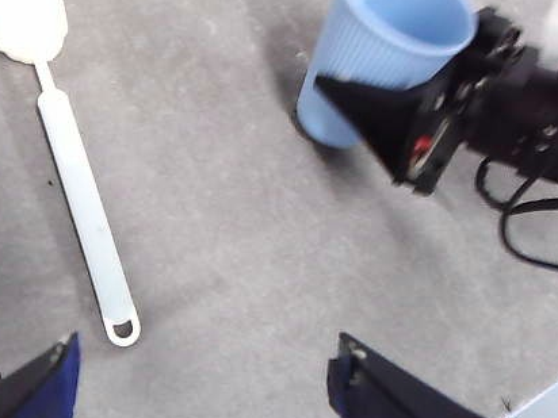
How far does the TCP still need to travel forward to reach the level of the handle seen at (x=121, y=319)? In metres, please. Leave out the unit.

0.205

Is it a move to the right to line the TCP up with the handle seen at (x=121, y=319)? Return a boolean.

False

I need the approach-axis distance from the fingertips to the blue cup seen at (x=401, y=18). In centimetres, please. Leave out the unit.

33.1

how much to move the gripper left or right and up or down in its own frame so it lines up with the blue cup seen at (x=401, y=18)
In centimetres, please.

12.8 right, then 6.1 up

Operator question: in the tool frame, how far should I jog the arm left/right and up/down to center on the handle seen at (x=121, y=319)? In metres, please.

0.051 left, then 0.098 down

